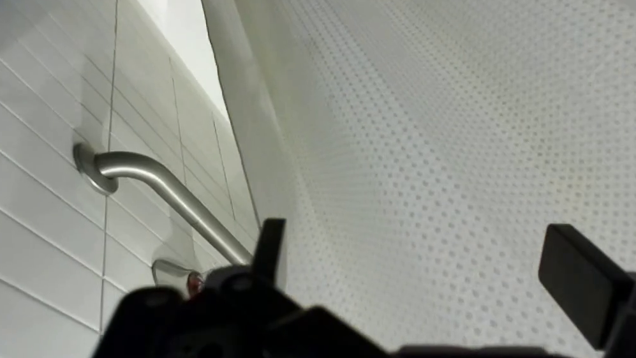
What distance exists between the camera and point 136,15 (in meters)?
1.264

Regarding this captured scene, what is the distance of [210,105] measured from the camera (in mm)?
1576

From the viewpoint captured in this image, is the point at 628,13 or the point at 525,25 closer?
the point at 628,13

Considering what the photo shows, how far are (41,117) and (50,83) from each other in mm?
90

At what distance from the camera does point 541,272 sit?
0.526ft

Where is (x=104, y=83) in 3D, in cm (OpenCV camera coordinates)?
(-37.9, -17.0, 84.3)

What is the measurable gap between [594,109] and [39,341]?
50.6 cm

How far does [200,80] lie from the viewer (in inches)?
62.14

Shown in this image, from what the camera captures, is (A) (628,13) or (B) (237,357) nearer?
(B) (237,357)

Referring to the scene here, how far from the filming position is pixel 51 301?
46.7 centimetres

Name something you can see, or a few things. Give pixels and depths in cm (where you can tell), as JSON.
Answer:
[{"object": "steel grab bar", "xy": [175, 196], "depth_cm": 72.0}, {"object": "curtain", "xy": [462, 117]}]

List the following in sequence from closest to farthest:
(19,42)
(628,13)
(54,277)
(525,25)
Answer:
(628,13)
(525,25)
(54,277)
(19,42)

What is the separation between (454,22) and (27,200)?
48.2cm

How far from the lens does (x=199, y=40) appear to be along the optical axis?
4.910ft

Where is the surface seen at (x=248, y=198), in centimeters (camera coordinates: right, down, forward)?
(-21.4, 6.1, 144.5)

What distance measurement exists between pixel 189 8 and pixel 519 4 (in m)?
1.214

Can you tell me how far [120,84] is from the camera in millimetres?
912

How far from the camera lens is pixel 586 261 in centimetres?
13.1
